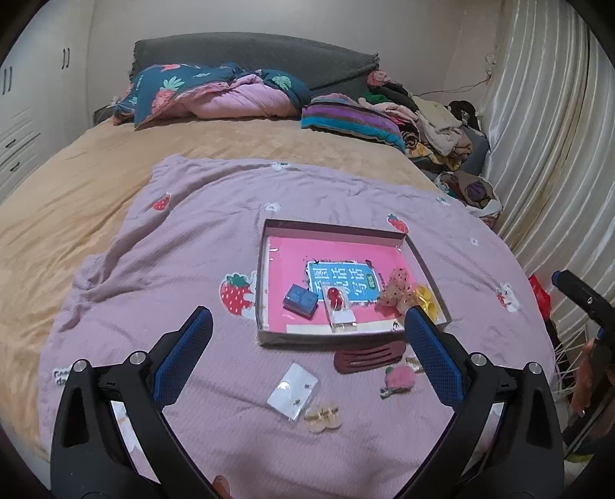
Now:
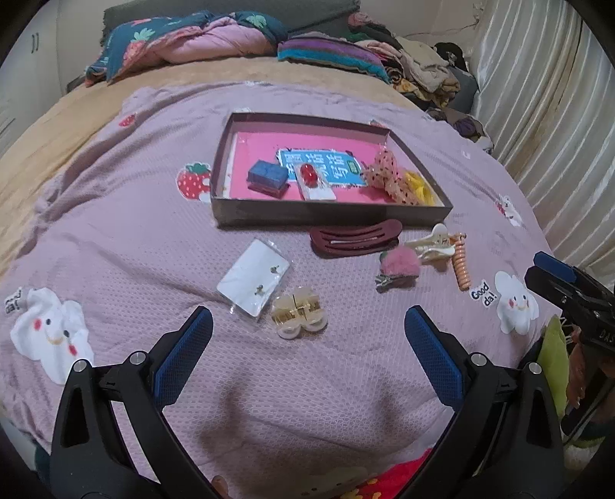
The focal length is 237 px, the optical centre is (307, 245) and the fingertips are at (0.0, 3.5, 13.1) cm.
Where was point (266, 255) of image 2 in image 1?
[302, 375]
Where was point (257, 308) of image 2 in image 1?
[295, 414]
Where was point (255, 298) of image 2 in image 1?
[293, 407]
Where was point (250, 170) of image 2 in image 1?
[286, 295]
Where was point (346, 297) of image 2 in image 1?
[357, 403]
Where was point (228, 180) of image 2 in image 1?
[266, 297]
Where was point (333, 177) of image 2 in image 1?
[354, 294]
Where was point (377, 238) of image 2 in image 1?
[385, 356]
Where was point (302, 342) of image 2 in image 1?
[324, 434]
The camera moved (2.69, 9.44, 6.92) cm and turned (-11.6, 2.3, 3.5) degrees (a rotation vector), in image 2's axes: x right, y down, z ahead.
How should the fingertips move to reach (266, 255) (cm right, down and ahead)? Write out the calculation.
Same point in image 1: (302, 375)
Lens distortion: too large to triangulate
Depth ≈ 21.3 cm
Right of the camera = (x − centre x) × depth ÷ focal length = (266 − 307) × 21.3 ÷ 237 = -3.7 cm
Down from the camera = (y − centre y) × depth ÷ focal length = (255 − 245) × 21.3 ÷ 237 = 0.9 cm
From the fingertips = (right, down, depth) − fingertips = (-3.7, 0.9, 21.3) − (0.0, 3.5, 13.1) = (-3.7, -2.6, 8.2) cm
Would closing now pinch that exact spot? no
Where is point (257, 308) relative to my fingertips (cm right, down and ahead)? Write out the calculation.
Same point in image 1: (295, 414)
Lens distortion: too large to triangulate
Depth ≈ 18.5 cm
Right of the camera ≈ -4.0 cm
Down from the camera ≈ 5.2 cm
From the fingertips = (right, down, depth) − fingertips = (-4.0, 5.2, 18.5) − (0.0, 3.5, 13.1) = (-4.0, 1.7, 5.4) cm
Would closing now pinch that exact spot? no
